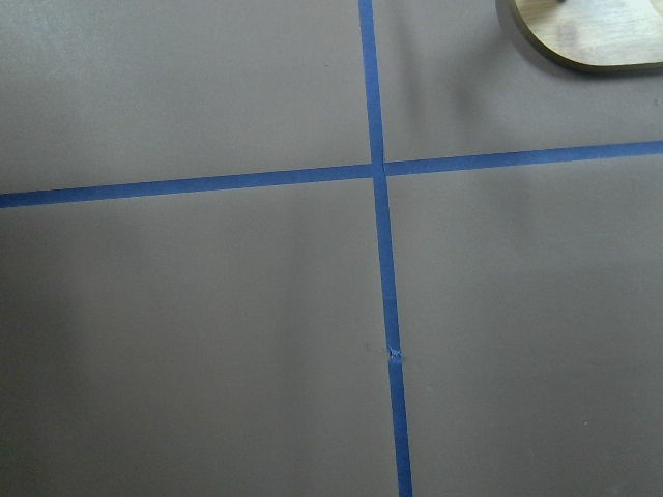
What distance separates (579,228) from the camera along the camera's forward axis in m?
0.345

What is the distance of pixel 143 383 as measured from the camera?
340mm

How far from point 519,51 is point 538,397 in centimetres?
24.8

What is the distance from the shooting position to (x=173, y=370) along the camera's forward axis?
1.117 ft

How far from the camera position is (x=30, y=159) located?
0.342m

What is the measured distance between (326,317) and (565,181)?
19.6 centimetres

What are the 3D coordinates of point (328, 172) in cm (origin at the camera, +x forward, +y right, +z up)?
(34.4, -0.2, 5.6)

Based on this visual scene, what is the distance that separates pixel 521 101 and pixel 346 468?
29.0 centimetres

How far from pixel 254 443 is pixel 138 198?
192mm

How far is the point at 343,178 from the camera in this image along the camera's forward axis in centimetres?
34.4

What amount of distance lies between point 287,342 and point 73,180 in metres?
0.191

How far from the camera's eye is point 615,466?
0.342 meters

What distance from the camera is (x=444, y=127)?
34.5 cm

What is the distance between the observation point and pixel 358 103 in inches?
13.56

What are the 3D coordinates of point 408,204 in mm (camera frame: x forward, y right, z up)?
(344, 55, 33)

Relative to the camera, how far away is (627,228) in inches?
13.58

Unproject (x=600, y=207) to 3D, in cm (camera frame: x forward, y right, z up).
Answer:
(34.5, 19.2, 3.1)

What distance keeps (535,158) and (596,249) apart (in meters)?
0.078
